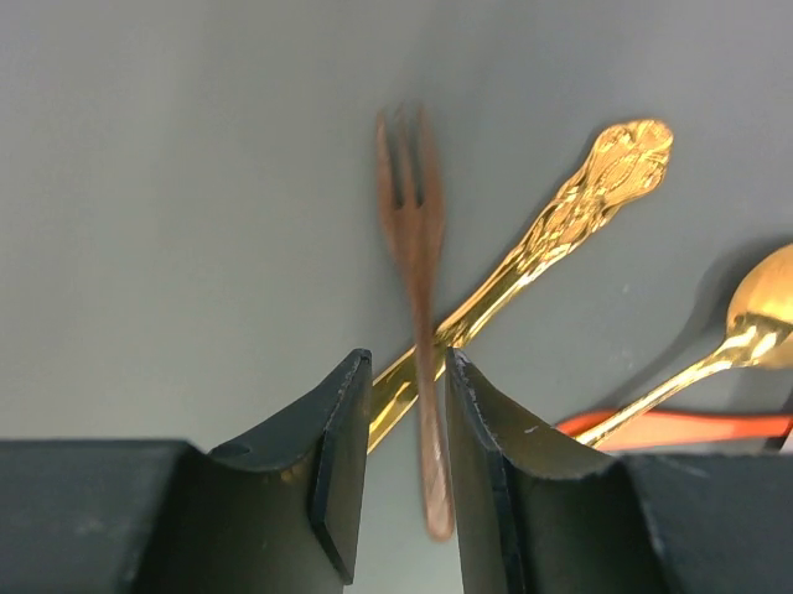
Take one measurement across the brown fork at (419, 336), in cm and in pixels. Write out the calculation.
Physical size: about 16.4 cm
Endpoints: (405, 121), (433, 537)
Size in the image = sqrt((433 - 405)^2 + (537 - 121)^2) = 417 px
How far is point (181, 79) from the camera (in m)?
0.180
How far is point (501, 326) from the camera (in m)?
0.180
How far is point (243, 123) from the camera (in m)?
0.180
